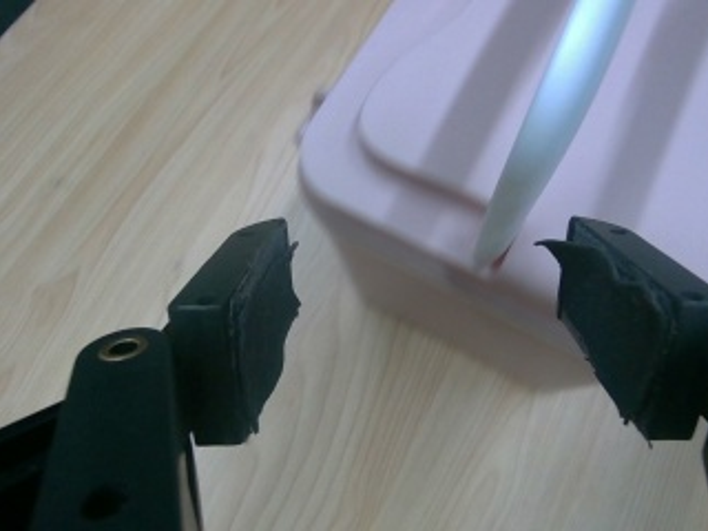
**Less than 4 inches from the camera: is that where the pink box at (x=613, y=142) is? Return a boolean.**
False

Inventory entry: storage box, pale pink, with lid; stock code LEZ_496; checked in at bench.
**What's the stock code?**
LEZ_496

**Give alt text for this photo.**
A robot gripper with dark jaws is open over a pale pink box on a light wood-grain surface.

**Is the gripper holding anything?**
No, the jaws are open with nothing gripped between them.

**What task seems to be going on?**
Probably reaching for the box's handle

